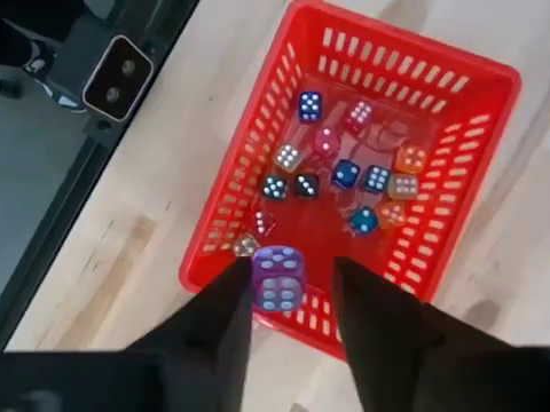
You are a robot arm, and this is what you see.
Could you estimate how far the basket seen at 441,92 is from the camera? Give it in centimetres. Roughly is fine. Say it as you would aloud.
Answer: Twenty centimetres
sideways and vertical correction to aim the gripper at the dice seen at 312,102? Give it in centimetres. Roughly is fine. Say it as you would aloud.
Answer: Right two centimetres; up four centimetres
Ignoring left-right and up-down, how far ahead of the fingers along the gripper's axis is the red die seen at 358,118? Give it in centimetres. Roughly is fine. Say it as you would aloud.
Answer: Twelve centimetres
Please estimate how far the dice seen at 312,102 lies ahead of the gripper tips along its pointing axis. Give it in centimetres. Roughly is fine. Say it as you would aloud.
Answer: Thirteen centimetres
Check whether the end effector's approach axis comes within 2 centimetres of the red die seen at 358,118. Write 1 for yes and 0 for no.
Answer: 0
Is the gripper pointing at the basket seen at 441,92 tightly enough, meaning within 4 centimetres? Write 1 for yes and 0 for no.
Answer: 0
